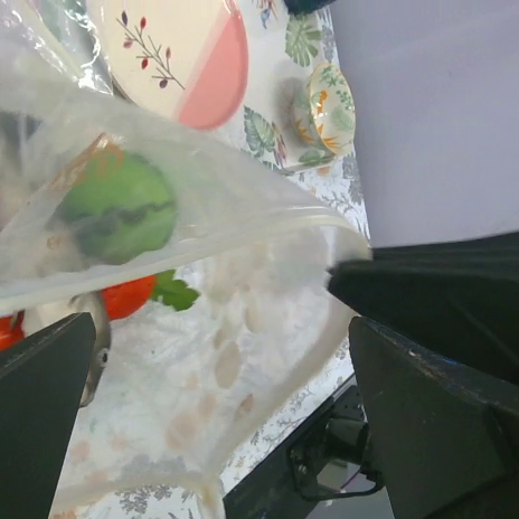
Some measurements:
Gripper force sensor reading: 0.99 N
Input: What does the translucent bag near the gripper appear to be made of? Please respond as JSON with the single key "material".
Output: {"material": "plastic"}
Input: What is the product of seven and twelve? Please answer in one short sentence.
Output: The product of seven and twelve is eighty-four.
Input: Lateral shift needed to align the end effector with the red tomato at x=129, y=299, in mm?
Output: Left by 60 mm
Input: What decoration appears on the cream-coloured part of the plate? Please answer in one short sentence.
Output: It is decorated with a dark sprig bearing small red berries or buds.
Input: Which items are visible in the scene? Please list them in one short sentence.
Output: The view includes a plate, a small patterned cup or bowl, a translucent bag, a round green object, red items, a green leaf, a shiny metallic object, a patterned cloth and black gripper parts.
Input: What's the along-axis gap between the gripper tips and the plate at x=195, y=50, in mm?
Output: Roughly 409 mm
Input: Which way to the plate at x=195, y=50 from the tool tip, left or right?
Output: Left
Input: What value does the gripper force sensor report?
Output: 0.99 N
